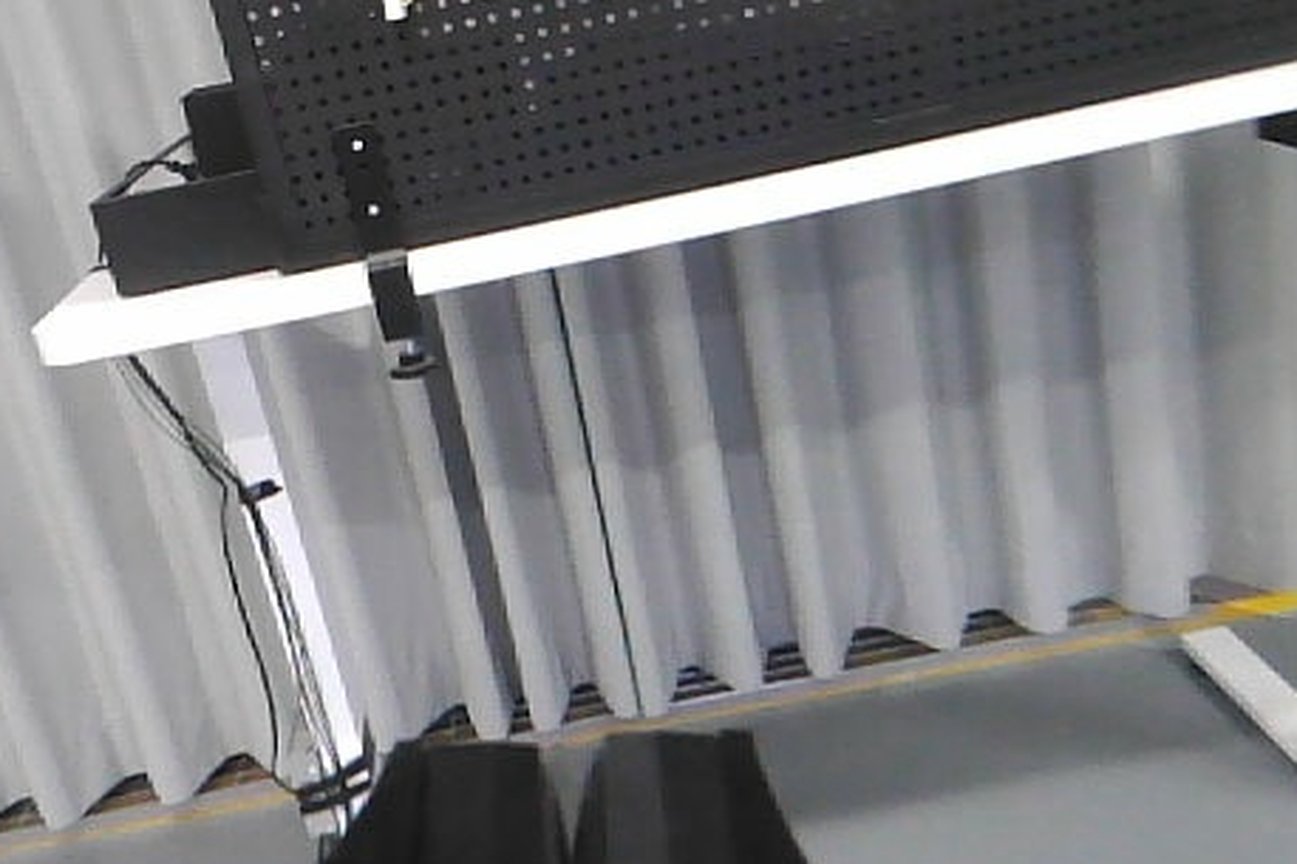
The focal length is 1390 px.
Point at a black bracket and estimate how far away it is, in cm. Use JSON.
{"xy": [358, 143], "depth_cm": 97.7}
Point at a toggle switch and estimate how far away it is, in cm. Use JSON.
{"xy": [395, 1], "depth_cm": 93.9}
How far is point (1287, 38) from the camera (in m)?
1.002
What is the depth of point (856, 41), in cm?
98.1
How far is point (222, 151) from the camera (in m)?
1.073
